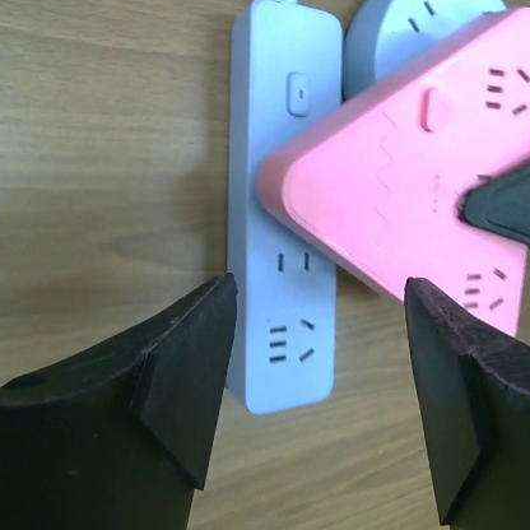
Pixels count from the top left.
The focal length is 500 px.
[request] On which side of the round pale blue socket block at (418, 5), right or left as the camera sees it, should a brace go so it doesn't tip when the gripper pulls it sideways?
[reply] left
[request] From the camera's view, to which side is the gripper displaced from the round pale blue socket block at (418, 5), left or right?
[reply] left
